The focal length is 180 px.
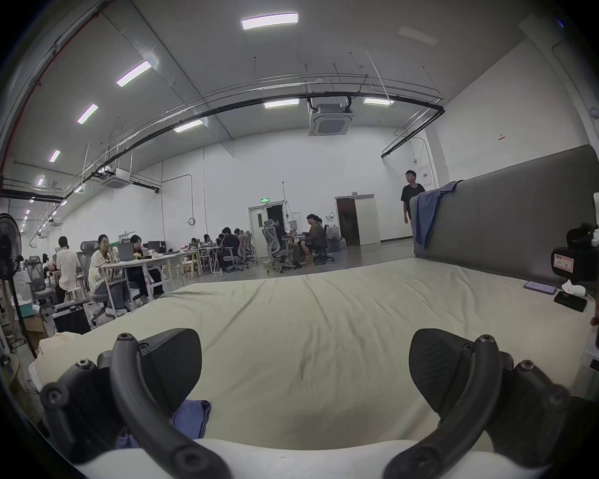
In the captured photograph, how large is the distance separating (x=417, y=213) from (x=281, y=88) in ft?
17.794

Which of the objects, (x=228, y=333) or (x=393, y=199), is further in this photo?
(x=393, y=199)

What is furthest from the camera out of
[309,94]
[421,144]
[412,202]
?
[421,144]

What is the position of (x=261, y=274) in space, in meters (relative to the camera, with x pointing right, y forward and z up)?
(-0.874, 4.110, -0.802)

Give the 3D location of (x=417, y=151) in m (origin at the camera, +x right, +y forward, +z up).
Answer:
(5.407, 6.771, 4.062)

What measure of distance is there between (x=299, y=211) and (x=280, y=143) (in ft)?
9.972

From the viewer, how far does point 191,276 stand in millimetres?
4370

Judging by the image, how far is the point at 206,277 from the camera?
434.7 cm

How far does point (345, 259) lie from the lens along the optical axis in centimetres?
489.0

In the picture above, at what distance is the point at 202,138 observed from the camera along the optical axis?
6.402 m

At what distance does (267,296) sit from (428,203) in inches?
48.22

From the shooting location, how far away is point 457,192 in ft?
2.626

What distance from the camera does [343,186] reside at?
7250mm

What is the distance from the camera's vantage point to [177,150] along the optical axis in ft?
21.930

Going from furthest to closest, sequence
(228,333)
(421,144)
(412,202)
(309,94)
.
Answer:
(421,144), (309,94), (412,202), (228,333)

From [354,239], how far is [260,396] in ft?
24.437

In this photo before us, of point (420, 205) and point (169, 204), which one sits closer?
point (420, 205)

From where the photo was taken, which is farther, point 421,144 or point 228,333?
point 421,144

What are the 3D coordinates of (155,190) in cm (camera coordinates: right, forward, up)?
(-694.4, 693.6, 235.1)

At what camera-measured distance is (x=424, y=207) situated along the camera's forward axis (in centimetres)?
113.1

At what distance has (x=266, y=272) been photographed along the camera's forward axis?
168.14 inches

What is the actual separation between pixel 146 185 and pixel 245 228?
5231 millimetres

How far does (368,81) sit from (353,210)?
4.858 m
